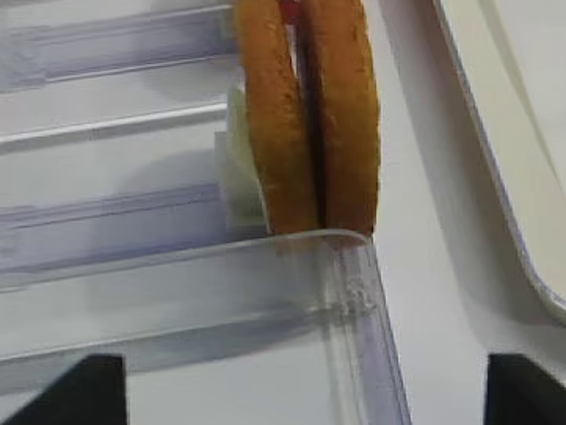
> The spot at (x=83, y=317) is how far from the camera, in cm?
31.9cm
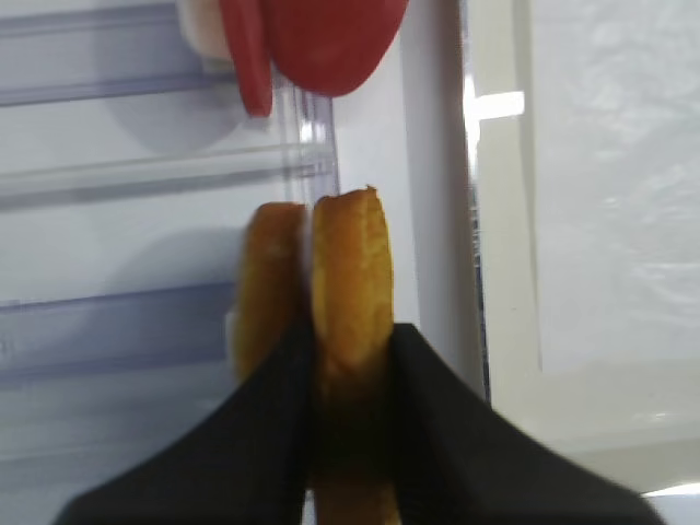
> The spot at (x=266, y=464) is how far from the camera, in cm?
6.5cm
